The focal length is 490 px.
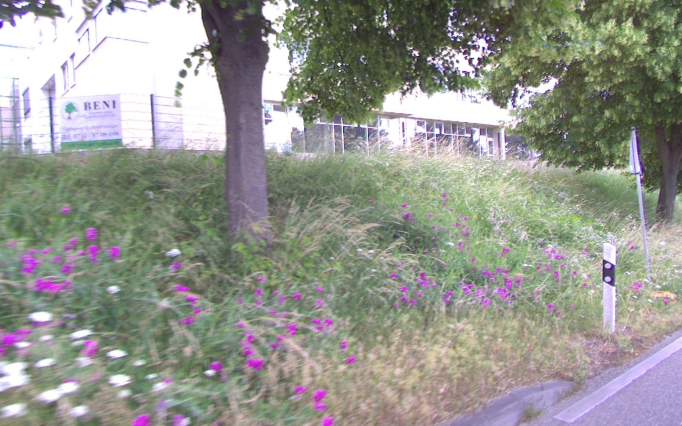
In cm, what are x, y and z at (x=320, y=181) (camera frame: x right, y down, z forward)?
(-37, -51, 841)

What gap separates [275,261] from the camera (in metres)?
4.79

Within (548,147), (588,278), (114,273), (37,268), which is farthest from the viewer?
(548,147)

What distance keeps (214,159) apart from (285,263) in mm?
1347

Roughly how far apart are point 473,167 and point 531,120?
2752 millimetres

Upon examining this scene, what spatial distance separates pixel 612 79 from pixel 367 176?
7.47 meters

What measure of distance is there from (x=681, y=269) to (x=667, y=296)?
159cm

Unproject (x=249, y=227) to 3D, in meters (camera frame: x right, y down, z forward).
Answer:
(-0.95, 0.15, 5.08)

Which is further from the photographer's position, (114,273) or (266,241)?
(266,241)

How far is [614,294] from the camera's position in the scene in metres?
7.62

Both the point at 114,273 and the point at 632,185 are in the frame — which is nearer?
the point at 114,273

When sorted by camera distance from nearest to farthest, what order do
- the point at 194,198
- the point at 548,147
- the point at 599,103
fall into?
the point at 194,198
the point at 599,103
the point at 548,147

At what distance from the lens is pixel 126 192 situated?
636cm

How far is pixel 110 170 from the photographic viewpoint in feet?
22.2

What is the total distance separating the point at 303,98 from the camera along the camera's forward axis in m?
8.35

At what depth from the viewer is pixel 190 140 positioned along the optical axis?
24.7 ft

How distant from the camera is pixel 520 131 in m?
15.1

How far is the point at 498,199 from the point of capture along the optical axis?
10.5 m

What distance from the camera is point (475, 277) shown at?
252 inches

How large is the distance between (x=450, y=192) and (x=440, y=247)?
3429 millimetres

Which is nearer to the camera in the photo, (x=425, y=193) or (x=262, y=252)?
(x=262, y=252)

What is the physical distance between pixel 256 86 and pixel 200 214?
1960mm

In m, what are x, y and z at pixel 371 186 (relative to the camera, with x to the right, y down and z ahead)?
(0.53, -0.46, 8.90)
